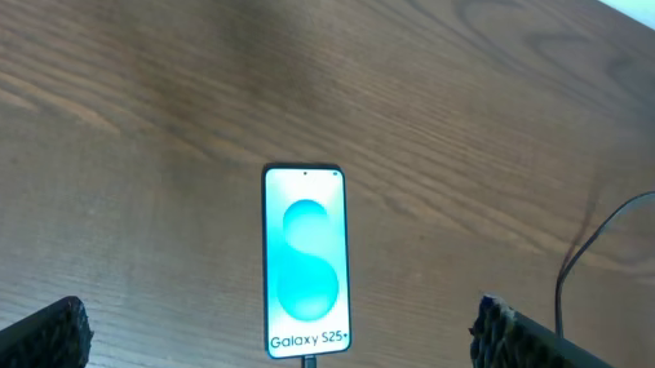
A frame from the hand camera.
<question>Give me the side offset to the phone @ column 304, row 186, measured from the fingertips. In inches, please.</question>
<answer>0.5 right</answer>
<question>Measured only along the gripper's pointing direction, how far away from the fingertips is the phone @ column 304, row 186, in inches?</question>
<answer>10.0</answer>
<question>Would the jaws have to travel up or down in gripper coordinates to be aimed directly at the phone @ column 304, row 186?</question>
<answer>down</answer>
